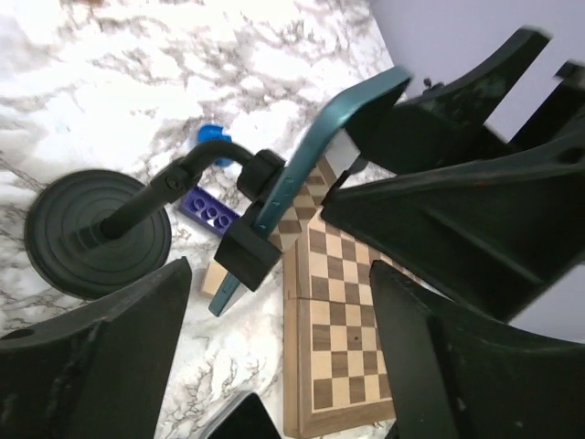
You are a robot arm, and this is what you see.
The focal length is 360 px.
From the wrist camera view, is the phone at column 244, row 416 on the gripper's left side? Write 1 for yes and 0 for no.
1
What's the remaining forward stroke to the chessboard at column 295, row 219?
0.7 cm
